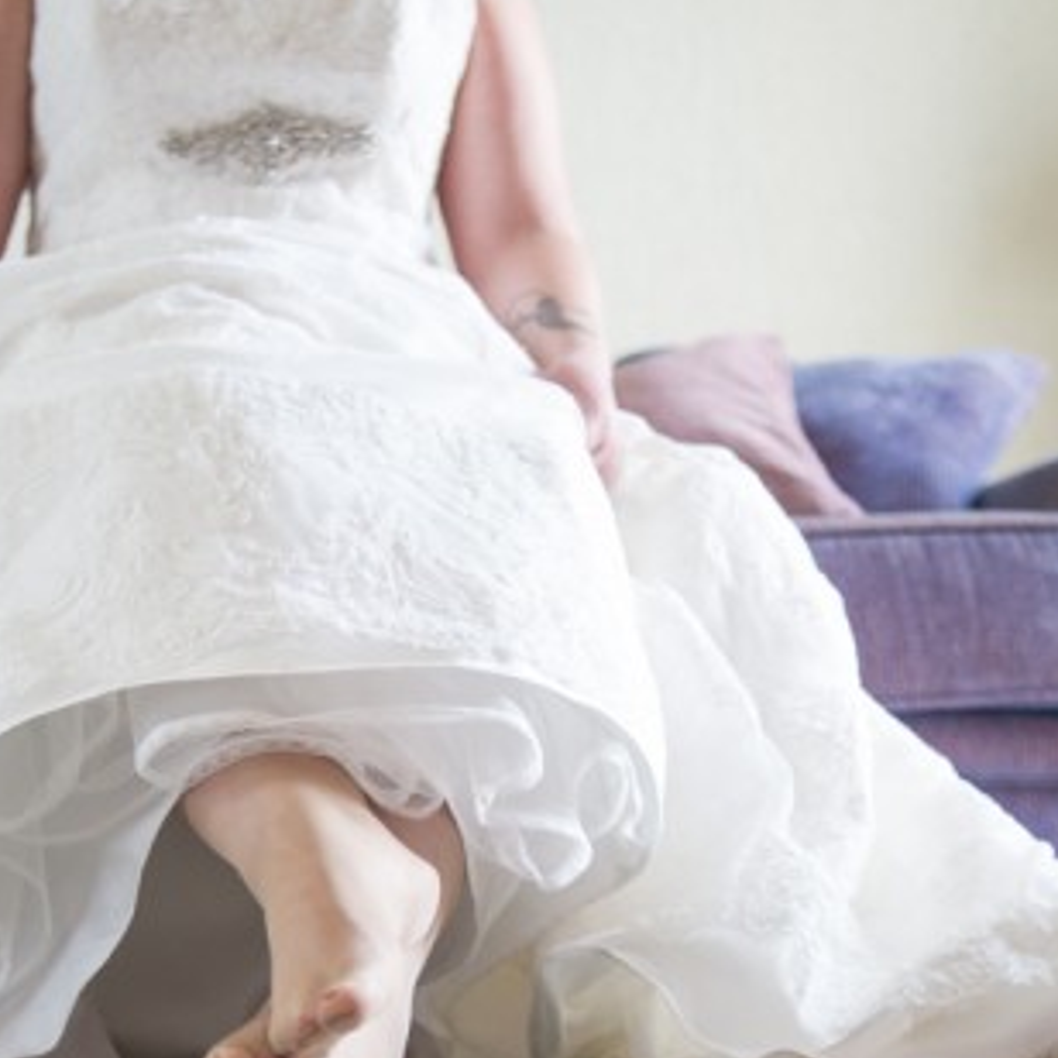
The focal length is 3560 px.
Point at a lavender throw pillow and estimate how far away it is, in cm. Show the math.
Position in the image: (915, 424)
Edges: (805, 431), (1028, 410)
Apparent size = √((1028 - 805)² + (431 - 410)²) = 224 px
Physical size ≈ 22.0 cm
Distance from the camera = focal length · physical size / apparent size = 3560 · 22.0 / 224 = 349.6 cm
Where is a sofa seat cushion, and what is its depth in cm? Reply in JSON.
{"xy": [1004, 609], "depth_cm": 299.4}
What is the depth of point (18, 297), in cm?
235.0
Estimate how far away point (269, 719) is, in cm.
209.4
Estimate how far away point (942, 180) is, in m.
4.14
